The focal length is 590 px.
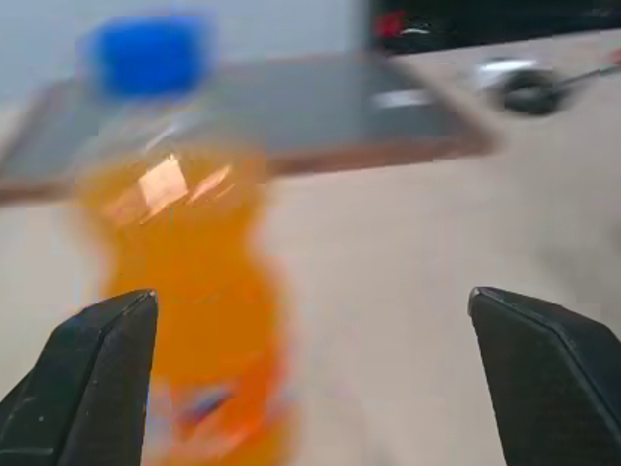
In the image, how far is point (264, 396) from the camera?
179 millimetres

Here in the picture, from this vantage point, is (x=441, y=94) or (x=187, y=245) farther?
(x=441, y=94)

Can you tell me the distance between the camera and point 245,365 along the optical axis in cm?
16.8

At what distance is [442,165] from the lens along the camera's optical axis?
0.428 m

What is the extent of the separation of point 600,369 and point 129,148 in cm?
11.6

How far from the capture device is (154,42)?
0.447 ft

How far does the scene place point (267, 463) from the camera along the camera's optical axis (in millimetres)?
194

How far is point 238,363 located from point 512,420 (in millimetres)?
94

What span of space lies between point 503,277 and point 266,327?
6.57 inches

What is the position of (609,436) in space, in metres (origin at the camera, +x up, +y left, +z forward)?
(-0.022, -0.032, 0.064)

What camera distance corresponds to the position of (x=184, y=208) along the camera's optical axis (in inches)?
5.82

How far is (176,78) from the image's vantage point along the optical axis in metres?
0.141

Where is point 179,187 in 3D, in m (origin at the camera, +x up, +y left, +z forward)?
(0.011, 0.033, 0.148)

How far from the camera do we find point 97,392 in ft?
0.219

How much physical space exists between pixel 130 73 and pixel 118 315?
0.075 metres

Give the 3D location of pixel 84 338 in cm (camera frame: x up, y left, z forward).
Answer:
(-1.4, 3.0, 7.4)

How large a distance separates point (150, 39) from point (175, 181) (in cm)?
3.4

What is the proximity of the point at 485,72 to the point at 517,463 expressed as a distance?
1.824 ft

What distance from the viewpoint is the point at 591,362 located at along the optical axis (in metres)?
0.071
